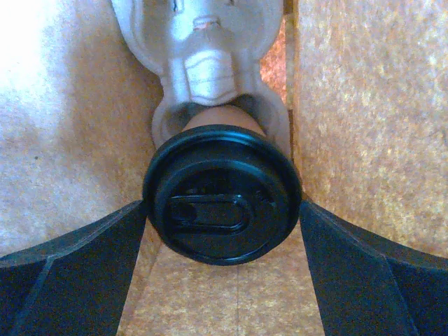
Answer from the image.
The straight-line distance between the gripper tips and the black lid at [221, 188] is 0.02 m.
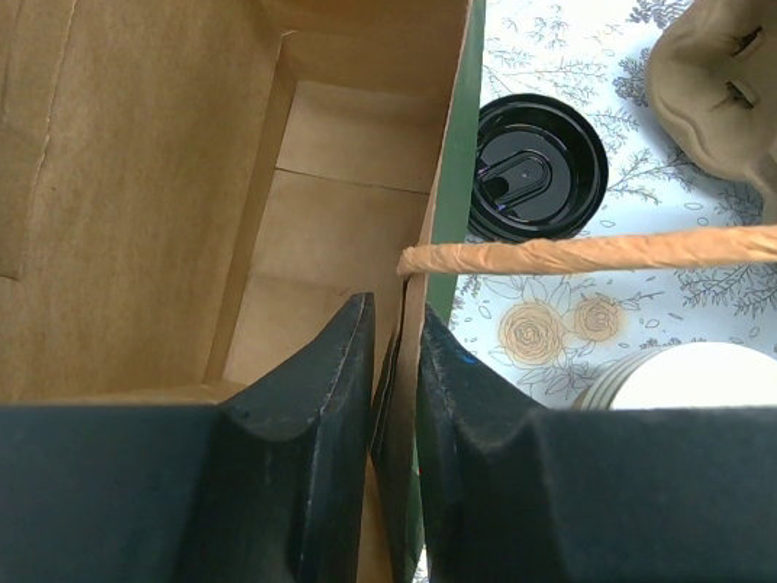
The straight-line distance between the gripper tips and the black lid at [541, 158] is 0.23 m.
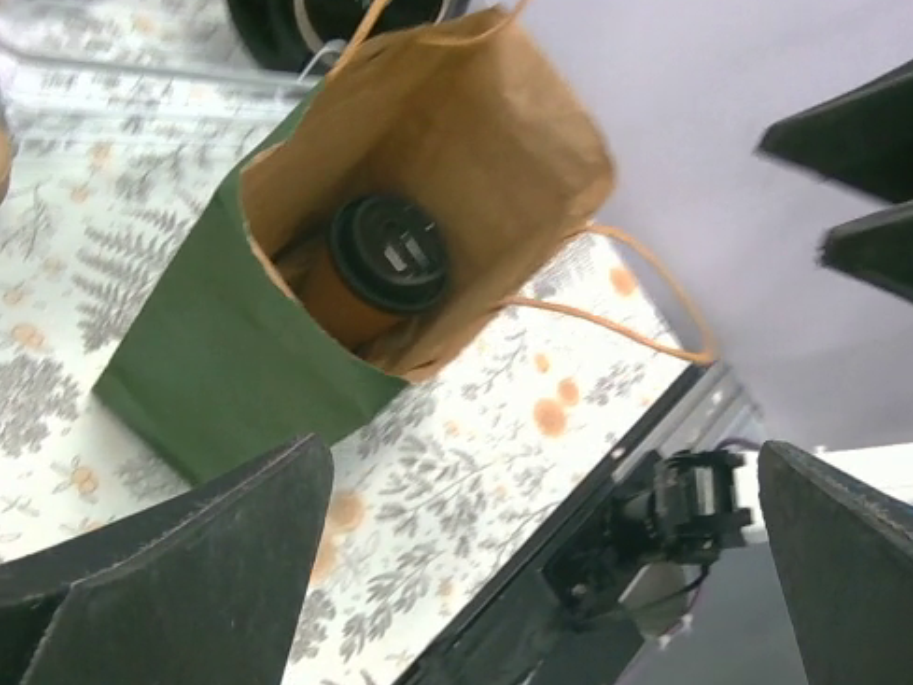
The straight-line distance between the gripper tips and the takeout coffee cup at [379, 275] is 0.34 m.
